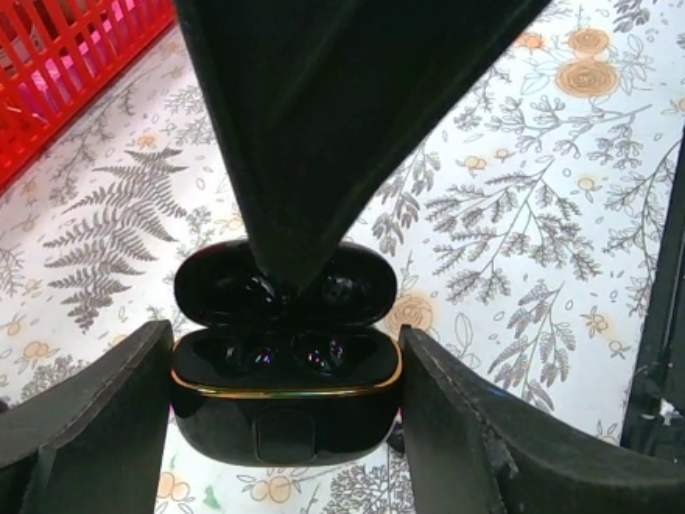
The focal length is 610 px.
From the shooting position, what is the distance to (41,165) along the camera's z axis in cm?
46.5

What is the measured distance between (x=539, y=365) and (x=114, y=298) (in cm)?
25.4

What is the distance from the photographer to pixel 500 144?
409 millimetres

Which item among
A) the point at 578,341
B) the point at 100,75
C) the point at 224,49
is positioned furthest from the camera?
the point at 100,75

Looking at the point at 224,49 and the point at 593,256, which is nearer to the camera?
the point at 224,49

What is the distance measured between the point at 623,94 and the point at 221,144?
383 mm

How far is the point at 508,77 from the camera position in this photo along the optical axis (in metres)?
0.45

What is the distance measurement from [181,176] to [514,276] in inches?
9.40

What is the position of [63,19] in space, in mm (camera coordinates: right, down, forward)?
(-207, -176, 437)

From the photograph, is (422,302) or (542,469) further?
(422,302)

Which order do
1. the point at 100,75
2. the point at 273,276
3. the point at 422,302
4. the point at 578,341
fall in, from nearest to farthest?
the point at 273,276 < the point at 578,341 < the point at 422,302 < the point at 100,75

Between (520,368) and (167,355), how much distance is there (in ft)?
0.74

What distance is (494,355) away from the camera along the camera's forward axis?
1.060 ft

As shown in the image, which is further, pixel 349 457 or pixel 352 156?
pixel 349 457

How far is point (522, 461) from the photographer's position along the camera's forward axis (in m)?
0.07

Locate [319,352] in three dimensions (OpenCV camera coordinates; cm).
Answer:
(-0.5, 2.1, 13.7)

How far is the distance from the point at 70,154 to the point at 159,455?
1.318 ft

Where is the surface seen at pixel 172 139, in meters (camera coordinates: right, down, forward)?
(-0.131, -0.090, 0.460)

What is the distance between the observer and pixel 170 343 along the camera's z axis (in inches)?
5.42

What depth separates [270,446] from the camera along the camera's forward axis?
0.13m

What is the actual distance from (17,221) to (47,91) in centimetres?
10.5

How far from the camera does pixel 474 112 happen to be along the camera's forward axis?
0.43 metres

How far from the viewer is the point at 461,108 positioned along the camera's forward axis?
0.43 meters
